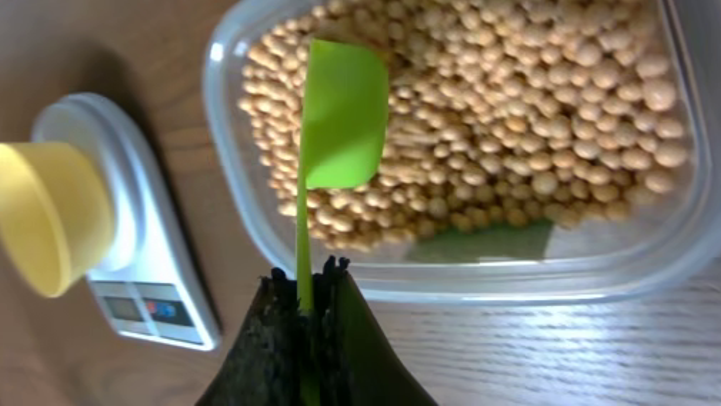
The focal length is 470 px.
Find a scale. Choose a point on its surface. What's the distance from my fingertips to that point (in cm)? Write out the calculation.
Where the fingertips would meet: pixel (291, 316), depth ≈ 9.5 cm
Scale: pixel (146, 286), depth ≈ 37.6 cm
Ahead = object depth − fingertip depth = 37.6 − 9.5 = 28.1 cm
Right of the fingertips ≈ -11.9 cm
Down from the fingertips ≈ 7.9 cm
Total distance = √(ahead² + right² + down²) = √(28.1² + (-11.9)² + 7.9²) = 31.5 cm
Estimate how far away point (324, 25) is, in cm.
17.1
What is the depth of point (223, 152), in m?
0.19
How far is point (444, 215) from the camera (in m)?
0.17
